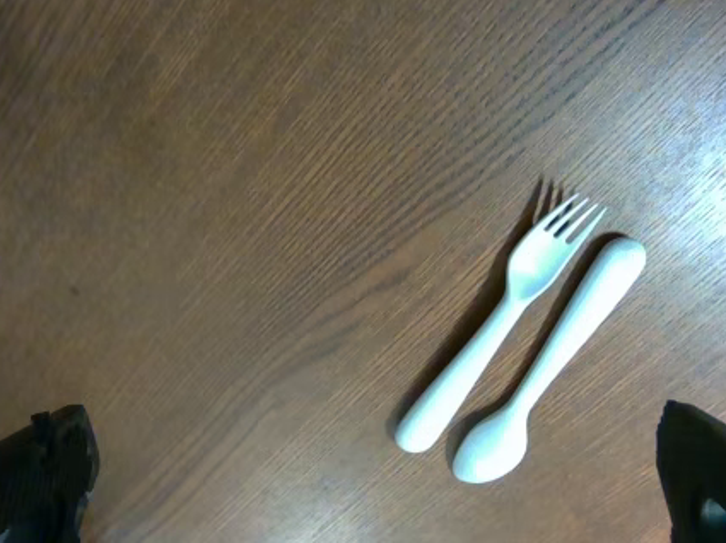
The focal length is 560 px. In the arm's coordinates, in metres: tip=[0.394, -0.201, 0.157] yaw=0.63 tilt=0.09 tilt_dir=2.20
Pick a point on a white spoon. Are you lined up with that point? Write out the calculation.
White spoon: at (556, 354)
Spot straight below the gripper: (364, 191)
Error right in the picture ~ 0.095 m
Error up in the picture ~ -0.082 m
Picture right, in the arm's axes = (cos(yaw), sin(yaw)) = (cos(0.63), sin(0.63)) = (0.808, 0.589)
Picture up, in the arm's axes = (-sin(yaw), cos(yaw)) = (-0.589, 0.808)
Move = error right * picture right + error up * picture up = 0.095 * (0.808, 0.589) + (-0.082) * (-0.589, 0.808) = (0.125, -0.010) m
Target = tip + move = (0.394, -0.201) + (0.125, -0.010) = (0.519, -0.211) m
Length of the move = sqrt(0.125**2 + (-0.010)**2) = 0.125 m
Lined up (within 0.02 m)? 0.125 >= 0.02, so no
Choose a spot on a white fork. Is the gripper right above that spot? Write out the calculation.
White fork: at (506, 321)
Spot straight below the gripper: (364, 191)
Error right in the picture ~ 0.068 m
Error up in the picture ~ -0.061 m
Picture right, in the arm's axes = (cos(yaw), sin(yaw)) = (cos(0.63), sin(0.63)) = (0.808, 0.589)
Picture up, in the arm's axes = (-sin(yaw), cos(yaw)) = (-0.589, 0.808)
Move = error right * picture right + error up * picture up = 0.068 * (0.808, 0.589) + (-0.061) * (-0.589, 0.808) = (0.091, -0.009) m
Target = tip + move = (0.394, -0.201) + (0.091, -0.009) = (0.485, -0.210) m
Length of the move = sqrt(0.091**2 + (-0.009)**2) = 0.091 m
Lined up (within 0.02 m)? 0.091 >= 0.02, so no
